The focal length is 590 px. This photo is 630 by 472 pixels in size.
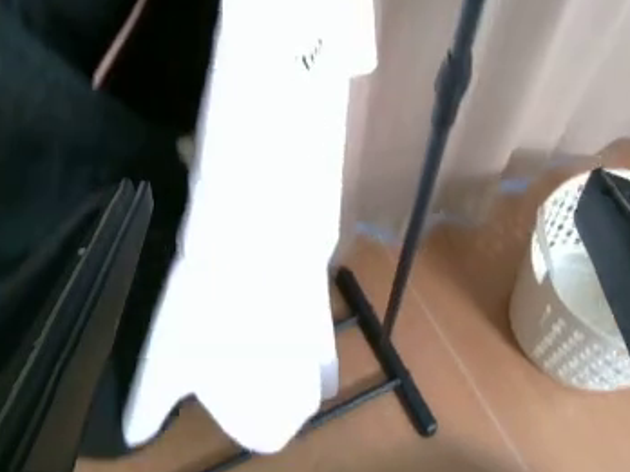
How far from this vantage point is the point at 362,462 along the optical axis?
1.15 meters

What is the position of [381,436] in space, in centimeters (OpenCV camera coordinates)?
(13.2, 40.0, 118.0)

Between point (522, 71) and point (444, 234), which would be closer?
point (522, 71)

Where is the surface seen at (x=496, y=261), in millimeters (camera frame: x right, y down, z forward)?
(434, 59, 1400)

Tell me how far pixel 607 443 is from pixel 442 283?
0.47 m

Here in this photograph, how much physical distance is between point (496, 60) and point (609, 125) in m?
0.60

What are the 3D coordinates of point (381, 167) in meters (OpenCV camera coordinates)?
(0.124, -0.130, 1.101)

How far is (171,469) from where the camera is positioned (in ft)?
3.77

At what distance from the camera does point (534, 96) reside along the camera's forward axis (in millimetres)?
1101

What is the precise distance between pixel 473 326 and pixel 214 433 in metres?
0.60

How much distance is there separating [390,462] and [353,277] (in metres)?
0.41

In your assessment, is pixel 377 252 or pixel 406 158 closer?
pixel 406 158

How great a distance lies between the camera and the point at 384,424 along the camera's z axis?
1194 mm

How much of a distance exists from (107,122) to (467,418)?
1050 millimetres

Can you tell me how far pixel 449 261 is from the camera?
1.41m

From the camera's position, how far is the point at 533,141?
1.28 meters

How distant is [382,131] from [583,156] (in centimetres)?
75.5

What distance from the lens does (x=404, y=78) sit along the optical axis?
90.1 centimetres

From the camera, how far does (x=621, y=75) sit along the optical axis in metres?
1.19

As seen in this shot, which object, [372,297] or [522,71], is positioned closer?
[522,71]

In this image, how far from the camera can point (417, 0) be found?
0.77 metres
